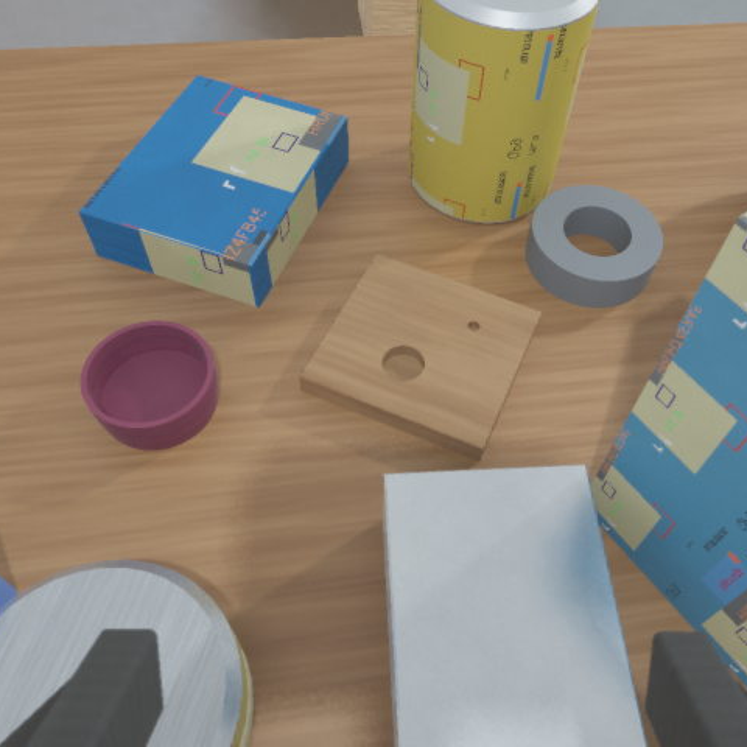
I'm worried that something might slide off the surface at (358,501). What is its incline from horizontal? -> 0°
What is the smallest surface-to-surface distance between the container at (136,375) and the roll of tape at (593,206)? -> 15.1 centimeters
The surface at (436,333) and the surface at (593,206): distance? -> 10.5 centimeters
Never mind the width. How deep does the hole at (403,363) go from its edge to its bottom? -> 0.7 centimeters
